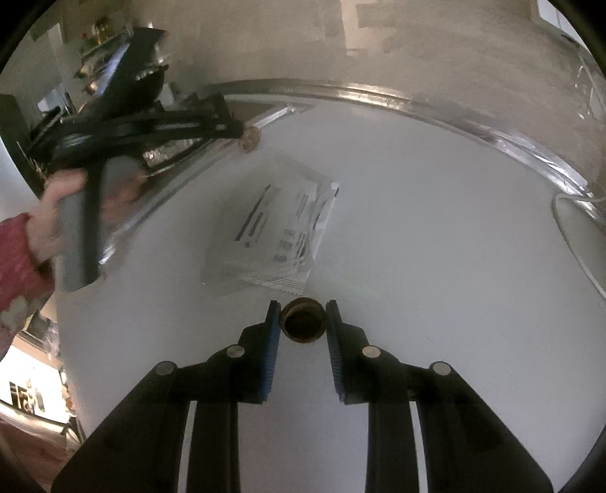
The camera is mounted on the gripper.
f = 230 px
Input: Tell me how far into the scene the spot at pixel (244, 319) sits, measured from the camera.
A: 7 centimeters
B: 31 centimeters
C: 3 centimeters
D: 15 centimeters
Output: D
Input: Please compute the straight-line distance between the spot at pixel (439, 364) and the white worktop at pixel (436, 234).
A: 6 centimeters
B: 28 centimeters
C: 13 centimeters
D: 3 centimeters
Output: C
Input: I want the one farther from the camera, the white worktop at pixel (436, 234) or the spot at pixel (150, 154).
A: the spot at pixel (150, 154)
B: the white worktop at pixel (436, 234)
Output: A
Input: For the log: distance between the spot at pixel (405, 81) and the spot at pixel (244, 319)?
A: 54 centimeters
B: 27 centimeters
C: 76 centimeters
D: 38 centimeters
Output: D
Input: Measure the straight-line distance from the spot at pixel (177, 311) to the spot at pixel (150, 154).
A: 29 centimeters
B: 62 centimeters
C: 131 centimeters
D: 14 centimeters
Output: A
Input: Compare the depth of the spot at pixel (405, 81) and the spot at pixel (106, 225). Which is farther?
A: the spot at pixel (106, 225)
B: the spot at pixel (405, 81)
Output: B
Input: How far does the spot at pixel (439, 364) lie from the point of view of this shot?
A: 1 centimeter
B: 6 centimeters
C: 3 centimeters
D: 2 centimeters
Output: B
Input: Distance, the spot at pixel (106, 225) to the spot at pixel (188, 185)?
A: 14 centimeters
B: 7 centimeters
C: 4 centimeters
Output: A
